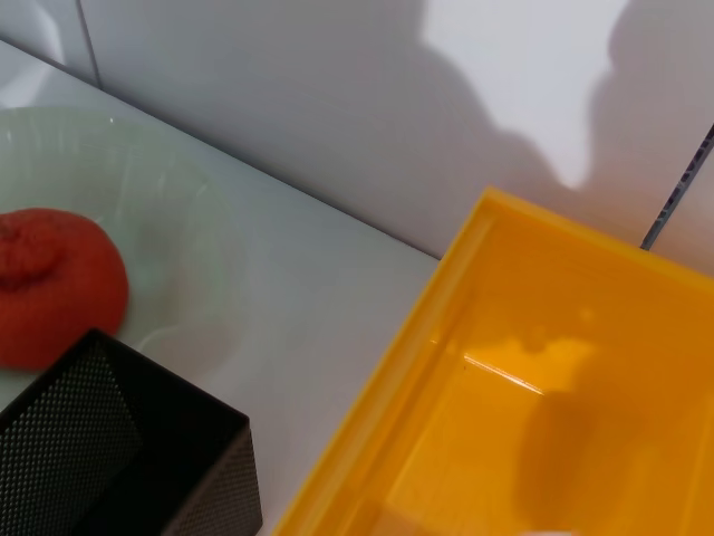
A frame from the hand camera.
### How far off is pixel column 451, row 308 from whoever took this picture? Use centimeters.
Approx. 31.3 centimeters

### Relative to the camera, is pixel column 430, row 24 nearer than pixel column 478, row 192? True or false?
True

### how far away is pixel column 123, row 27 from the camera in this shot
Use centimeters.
Approx. 45.6 centimeters

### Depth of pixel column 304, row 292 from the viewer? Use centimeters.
Approx. 40.5 centimeters

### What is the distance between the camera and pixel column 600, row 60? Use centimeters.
Approx. 29.7 centimeters

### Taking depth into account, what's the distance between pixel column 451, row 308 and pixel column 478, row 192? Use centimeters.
Approx. 9.7 centimeters

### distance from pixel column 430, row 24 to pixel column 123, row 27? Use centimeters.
Approx. 23.5 centimeters

